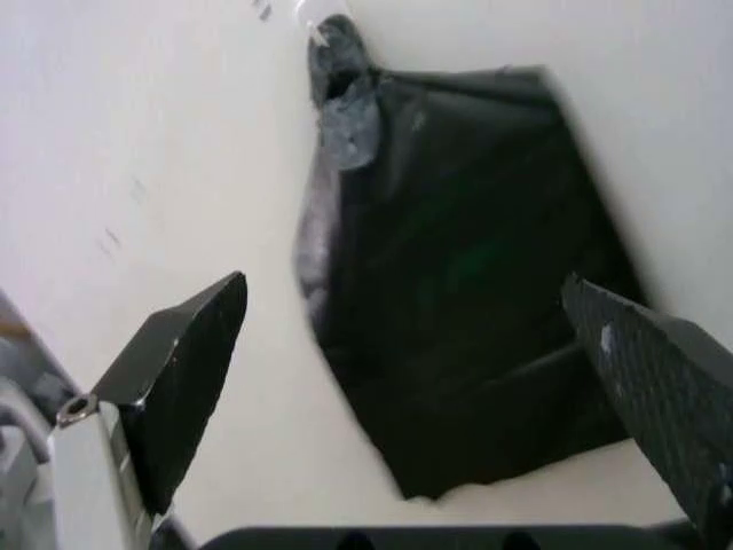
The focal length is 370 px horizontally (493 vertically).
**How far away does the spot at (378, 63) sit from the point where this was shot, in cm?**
approx. 37.4cm

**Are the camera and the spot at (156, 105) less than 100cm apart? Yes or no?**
yes

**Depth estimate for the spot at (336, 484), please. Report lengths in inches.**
approx. 23.6in

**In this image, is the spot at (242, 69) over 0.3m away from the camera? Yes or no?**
yes

